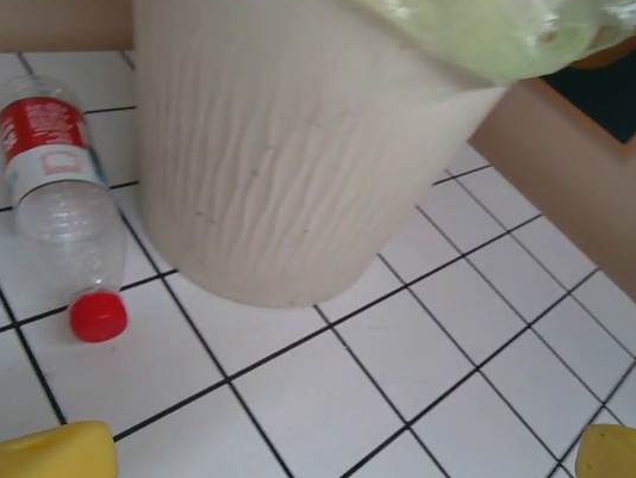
When the bin located at (x=282, y=141) is moved to the red-cap bottle, does it go right or left in the photo?

left

Would a 0.11 m advance of the gripper push its fingertips past the spot where they're even with the bin located at (x=282, y=141)?

no

Say the robot moves its gripper 0.5 m forward in the direction it's pointing. Would the fingertips end up past where they'd be level with the red-cap bottle?

yes

